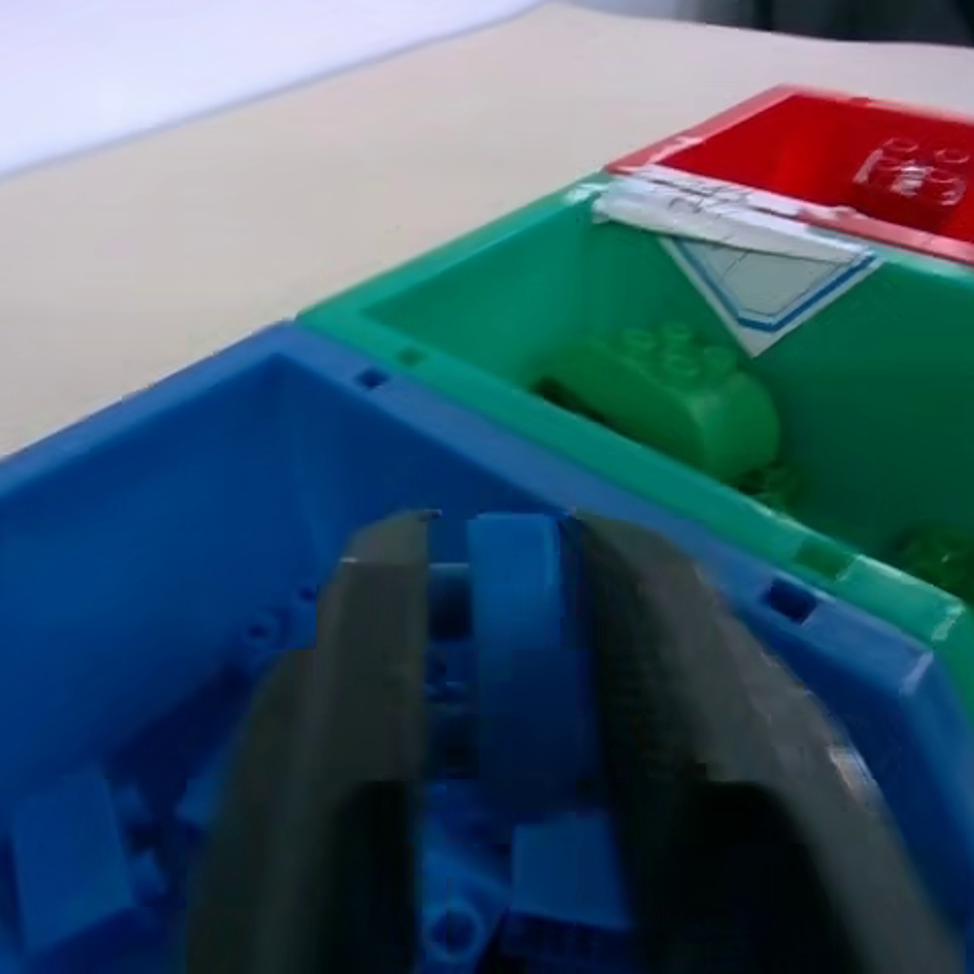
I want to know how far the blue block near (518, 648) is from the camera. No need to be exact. 0.08 m, roughly.
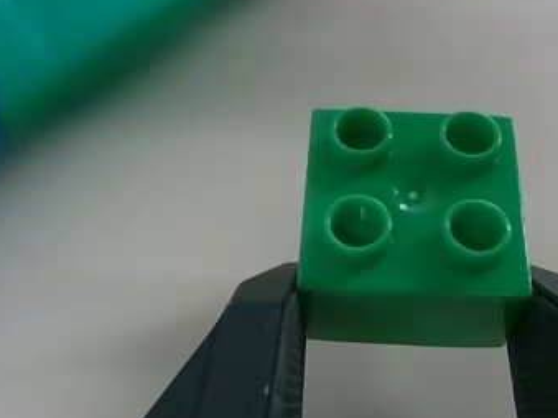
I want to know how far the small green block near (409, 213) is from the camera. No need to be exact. 0.09 m, roughly.
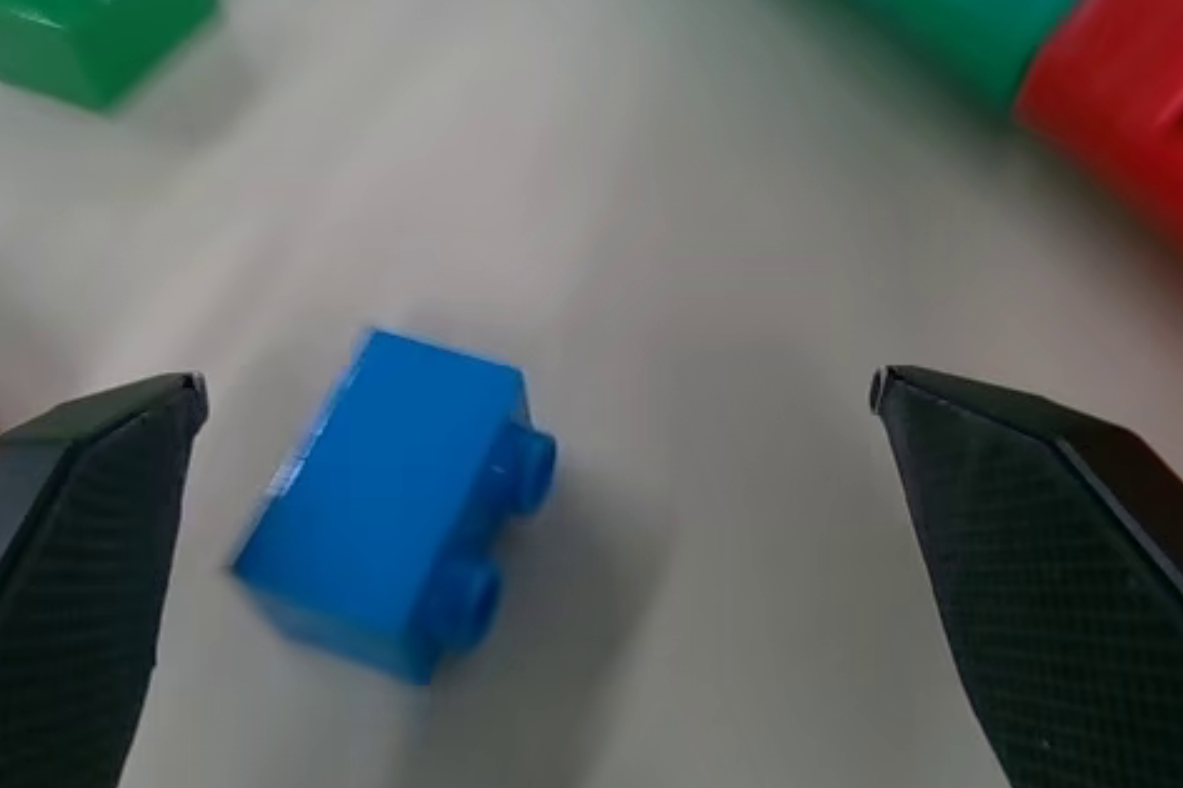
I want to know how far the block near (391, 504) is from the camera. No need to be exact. 0.10 m, roughly.
